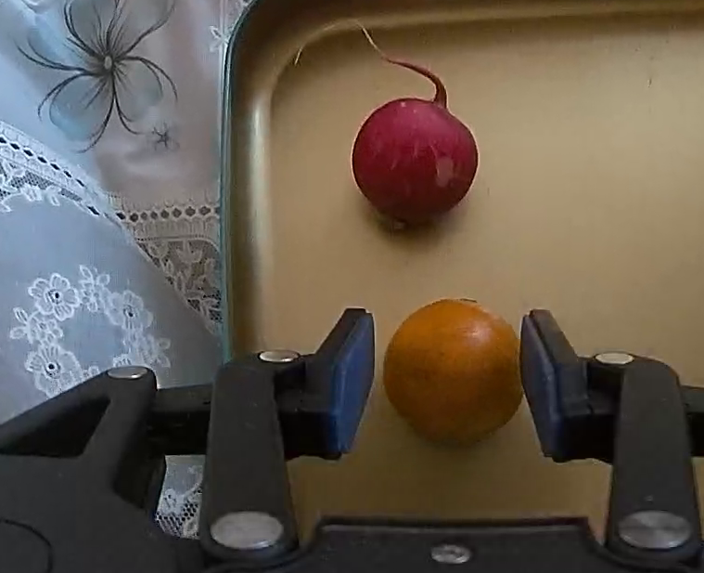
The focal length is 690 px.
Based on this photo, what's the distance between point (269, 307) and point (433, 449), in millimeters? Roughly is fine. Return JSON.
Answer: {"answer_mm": 65}
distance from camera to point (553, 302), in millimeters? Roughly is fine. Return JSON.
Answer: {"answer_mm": 208}
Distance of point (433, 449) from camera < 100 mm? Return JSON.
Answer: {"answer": false}
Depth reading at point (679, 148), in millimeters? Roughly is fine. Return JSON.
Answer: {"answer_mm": 215}
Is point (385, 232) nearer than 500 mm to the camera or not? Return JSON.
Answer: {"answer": true}
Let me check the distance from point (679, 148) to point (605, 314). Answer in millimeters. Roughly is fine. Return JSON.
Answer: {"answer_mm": 65}
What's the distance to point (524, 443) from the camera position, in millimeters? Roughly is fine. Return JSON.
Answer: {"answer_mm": 200}
